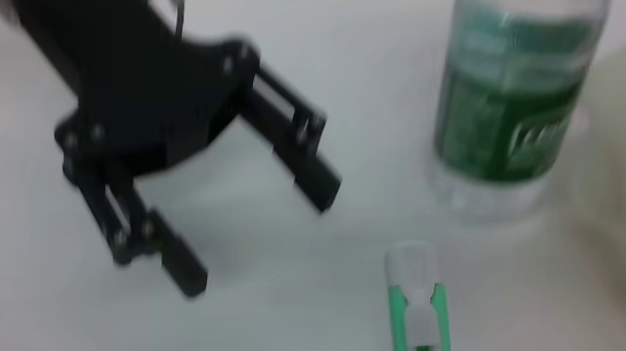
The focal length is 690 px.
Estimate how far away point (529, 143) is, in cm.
30.3
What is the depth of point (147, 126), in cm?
24.5
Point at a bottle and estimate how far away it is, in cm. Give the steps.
Location: (530, 14)
Endpoints: (445, 69), (578, 94)
Size in the image = sqrt((578 - 445)^2 + (94 - 69)^2) = 135 px
Actual size ≈ 5.5 cm
Depth = focal length * actual size / size in the image = 690 * 5.5 / 135 = 28.1 cm
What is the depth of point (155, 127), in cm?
24.6
